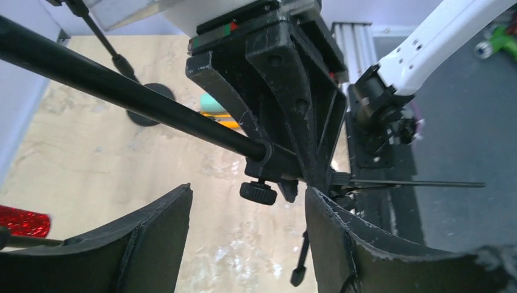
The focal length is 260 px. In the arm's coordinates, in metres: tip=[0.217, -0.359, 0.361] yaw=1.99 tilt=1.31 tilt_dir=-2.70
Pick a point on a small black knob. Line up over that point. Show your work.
Small black knob: pixel (257, 192)
Going straight down, the gripper lands at: (248, 191)
Error right in the picture ≈ 0.005 m
Error up in the picture ≈ 0.000 m
Picture right, in the arm's axes = (cos(yaw), sin(yaw)) = (cos(1.99), sin(1.99)) = (-0.407, 0.913)
Picture up, in the arm's axes = (-sin(yaw), cos(yaw)) = (-0.913, -0.407)
Move = error right * picture right + error up * picture up = 0.005 * (-0.407, 0.913) + 0.000 * (-0.913, -0.407) = (-0.002, 0.005) m
Goal = tip + move = (0.217, -0.359) + (-0.002, 0.005) = (0.215, -0.354) m
Length of the move = sqrt((-0.002)^2 + 0.005^2) = 0.005 m
Lined up before moving (within 0.02 m)? 0.005 < 0.02, so yes
